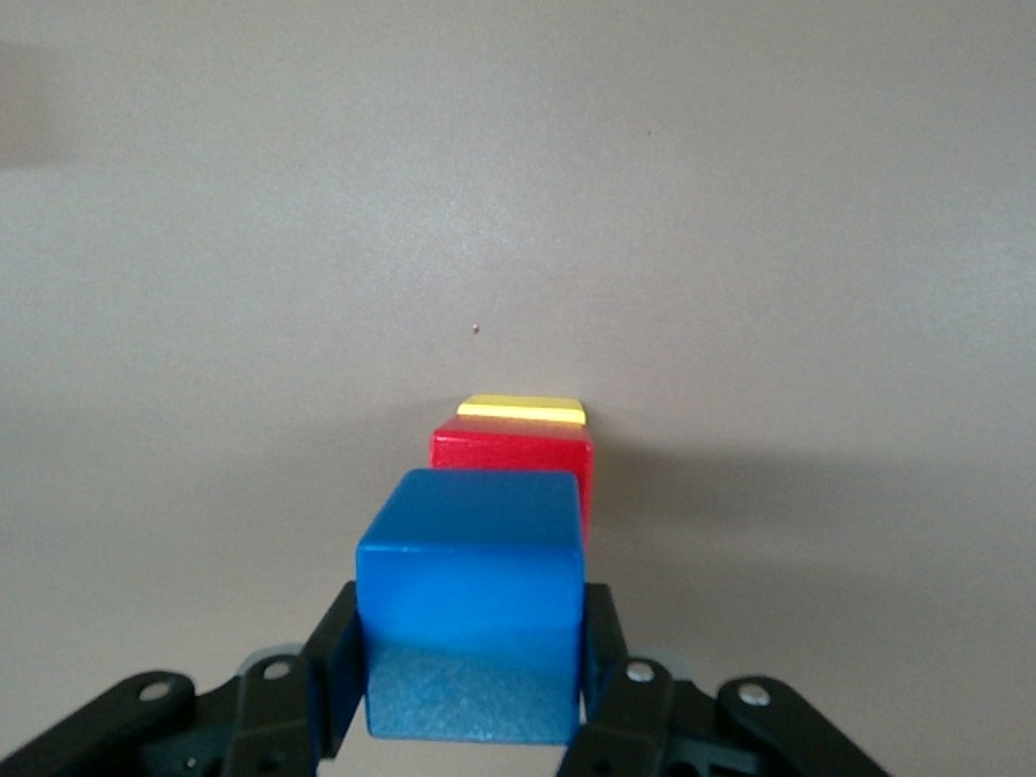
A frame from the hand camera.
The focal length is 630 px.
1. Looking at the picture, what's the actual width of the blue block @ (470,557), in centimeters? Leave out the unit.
4.9
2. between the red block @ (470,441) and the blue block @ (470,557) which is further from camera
red block
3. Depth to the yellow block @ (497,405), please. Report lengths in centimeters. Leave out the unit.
25.6
